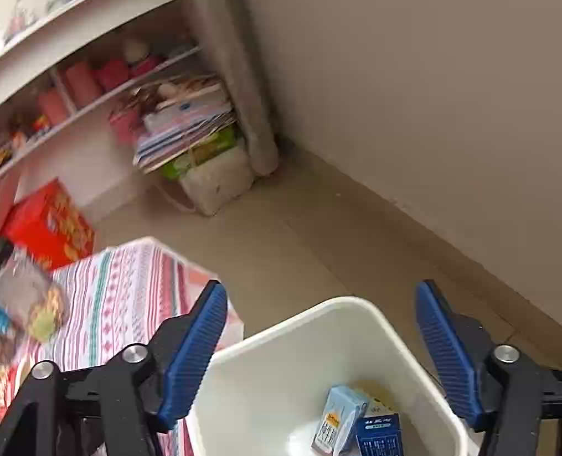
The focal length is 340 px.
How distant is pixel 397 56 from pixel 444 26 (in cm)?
11.3

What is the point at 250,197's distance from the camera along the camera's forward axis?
3.406 ft

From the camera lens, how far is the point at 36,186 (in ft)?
3.66

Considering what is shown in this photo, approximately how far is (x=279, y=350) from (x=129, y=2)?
852 mm

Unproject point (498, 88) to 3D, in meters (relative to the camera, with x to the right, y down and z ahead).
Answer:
(0.246, -0.158, 0.309)

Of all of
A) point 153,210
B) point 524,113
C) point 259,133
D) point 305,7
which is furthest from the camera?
point 153,210

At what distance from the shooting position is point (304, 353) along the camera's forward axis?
0.37 m

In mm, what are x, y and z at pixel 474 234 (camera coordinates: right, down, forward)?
(308, 16, 485)

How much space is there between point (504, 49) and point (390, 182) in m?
0.40

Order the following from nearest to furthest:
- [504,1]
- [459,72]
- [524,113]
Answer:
[504,1]
[524,113]
[459,72]

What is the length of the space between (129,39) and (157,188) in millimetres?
600

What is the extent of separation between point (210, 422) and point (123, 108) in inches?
42.87

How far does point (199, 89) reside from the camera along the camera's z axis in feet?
2.93

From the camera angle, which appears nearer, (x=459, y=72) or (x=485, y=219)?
(x=459, y=72)

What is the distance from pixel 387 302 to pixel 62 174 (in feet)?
4.13

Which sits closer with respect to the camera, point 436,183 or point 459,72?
point 459,72

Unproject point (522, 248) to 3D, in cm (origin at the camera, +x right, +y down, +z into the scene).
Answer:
(33.5, 3.5, 39.1)

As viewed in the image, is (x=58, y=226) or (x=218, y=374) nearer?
(x=218, y=374)

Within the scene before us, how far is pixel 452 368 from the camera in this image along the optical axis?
0.256ft

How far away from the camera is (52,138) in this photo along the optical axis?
3.528 ft

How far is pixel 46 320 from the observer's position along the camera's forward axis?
1.486 ft

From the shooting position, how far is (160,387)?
7.5 cm

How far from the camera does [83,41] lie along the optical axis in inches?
26.28
